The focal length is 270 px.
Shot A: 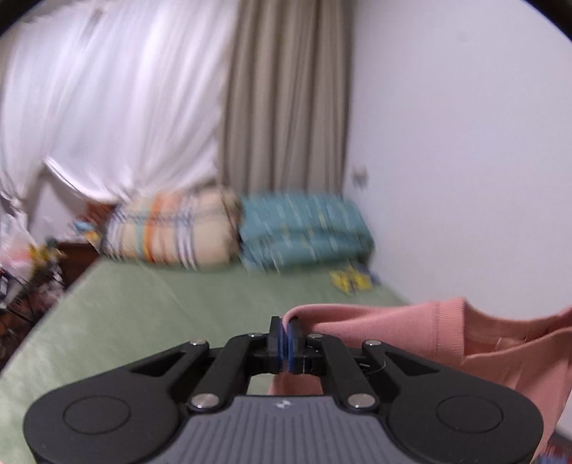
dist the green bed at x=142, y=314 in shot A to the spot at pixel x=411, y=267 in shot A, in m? 1.11 m.
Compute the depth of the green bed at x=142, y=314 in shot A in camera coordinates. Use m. 0.75 m.
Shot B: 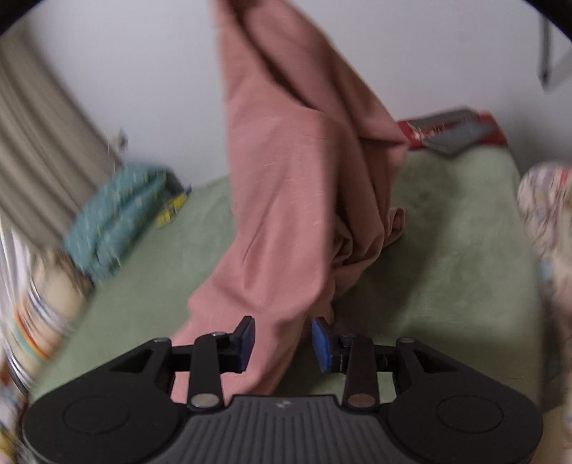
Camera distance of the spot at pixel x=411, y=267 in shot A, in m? 1.13 m.
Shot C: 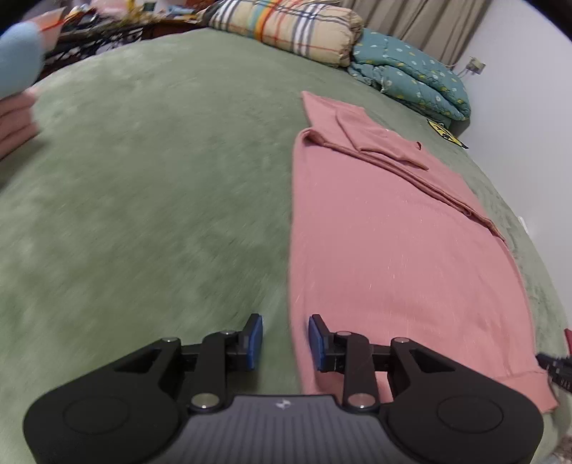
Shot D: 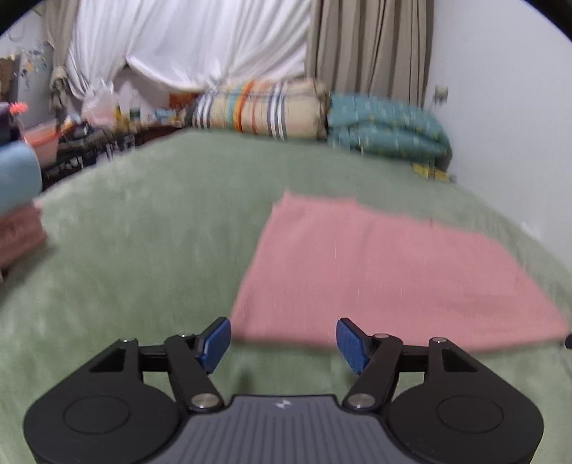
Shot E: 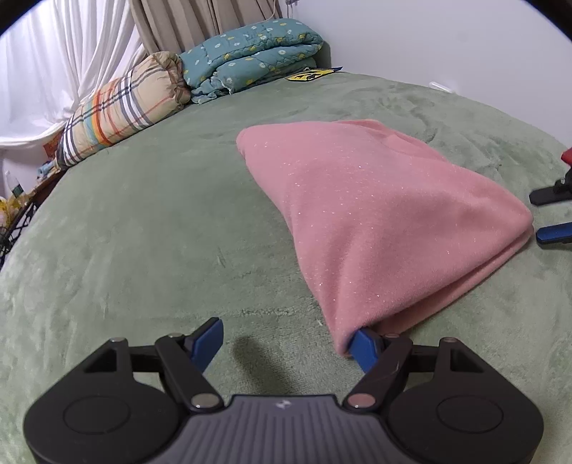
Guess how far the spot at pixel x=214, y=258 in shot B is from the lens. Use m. 0.48 m.
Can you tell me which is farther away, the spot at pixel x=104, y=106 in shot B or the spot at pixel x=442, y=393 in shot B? The spot at pixel x=104, y=106 in shot B.
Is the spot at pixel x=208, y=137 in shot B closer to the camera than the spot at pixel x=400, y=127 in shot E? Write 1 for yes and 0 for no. 0
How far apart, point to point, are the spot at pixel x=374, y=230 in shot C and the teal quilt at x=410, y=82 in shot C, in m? 1.21 m.
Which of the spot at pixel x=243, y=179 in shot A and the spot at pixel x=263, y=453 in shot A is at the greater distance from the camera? The spot at pixel x=243, y=179 in shot A.
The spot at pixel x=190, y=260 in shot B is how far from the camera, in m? 0.54 m.
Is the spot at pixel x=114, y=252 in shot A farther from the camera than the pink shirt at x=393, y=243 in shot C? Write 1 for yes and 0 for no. 1
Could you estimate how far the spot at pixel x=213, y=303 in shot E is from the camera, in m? 0.20 m.
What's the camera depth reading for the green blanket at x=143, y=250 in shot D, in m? 0.28 m.
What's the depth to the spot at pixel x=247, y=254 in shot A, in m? 1.34 m.
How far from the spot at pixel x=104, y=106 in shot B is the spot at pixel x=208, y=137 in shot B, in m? 0.84 m.
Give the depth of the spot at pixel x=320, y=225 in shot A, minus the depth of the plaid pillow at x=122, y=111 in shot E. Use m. 0.46 m.
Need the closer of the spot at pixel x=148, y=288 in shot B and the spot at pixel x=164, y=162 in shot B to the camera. The spot at pixel x=148, y=288 in shot B.
